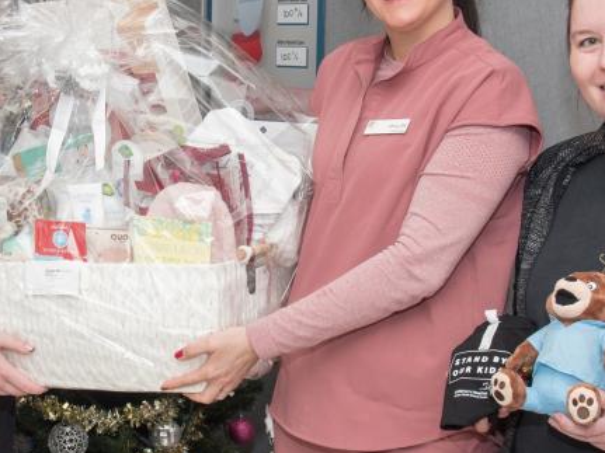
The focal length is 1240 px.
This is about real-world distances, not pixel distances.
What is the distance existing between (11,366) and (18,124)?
1.27 ft

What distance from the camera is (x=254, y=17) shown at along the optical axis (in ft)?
10.3

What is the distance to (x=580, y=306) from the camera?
60.0 inches

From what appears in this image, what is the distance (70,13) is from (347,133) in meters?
0.48

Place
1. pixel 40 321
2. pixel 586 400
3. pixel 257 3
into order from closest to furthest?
pixel 586 400 → pixel 40 321 → pixel 257 3

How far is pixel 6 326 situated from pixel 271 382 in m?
1.43

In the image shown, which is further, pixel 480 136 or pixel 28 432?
pixel 28 432

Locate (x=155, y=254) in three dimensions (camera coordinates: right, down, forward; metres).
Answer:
(-0.21, 0.04, 1.74)

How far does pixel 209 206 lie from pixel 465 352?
16.0 inches

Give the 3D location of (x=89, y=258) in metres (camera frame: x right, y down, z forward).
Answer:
(-0.31, 0.05, 1.75)

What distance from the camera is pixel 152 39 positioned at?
1.92 metres

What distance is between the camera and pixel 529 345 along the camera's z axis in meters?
1.60

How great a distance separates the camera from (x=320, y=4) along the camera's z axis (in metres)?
3.00

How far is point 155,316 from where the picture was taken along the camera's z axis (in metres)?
1.74

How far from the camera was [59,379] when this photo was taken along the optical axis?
5.89 ft

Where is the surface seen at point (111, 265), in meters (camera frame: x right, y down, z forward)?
(-0.27, 0.06, 1.72)

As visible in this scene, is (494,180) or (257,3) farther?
(257,3)

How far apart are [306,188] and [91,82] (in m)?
0.37

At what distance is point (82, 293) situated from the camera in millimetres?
1732

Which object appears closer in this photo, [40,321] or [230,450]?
[40,321]

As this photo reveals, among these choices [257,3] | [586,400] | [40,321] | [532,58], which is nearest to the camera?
[586,400]

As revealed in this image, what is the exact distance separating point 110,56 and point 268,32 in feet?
4.22

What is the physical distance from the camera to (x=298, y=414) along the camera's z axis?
6.35 feet
